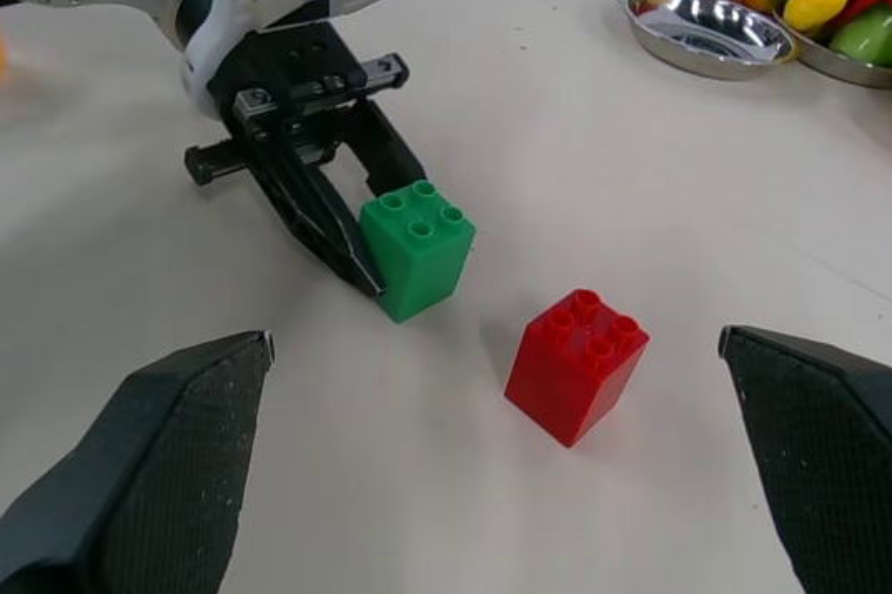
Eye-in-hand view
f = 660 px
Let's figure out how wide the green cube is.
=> 3.9cm wide.
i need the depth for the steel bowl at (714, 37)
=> Roughly 56.5cm from the viewpoint.
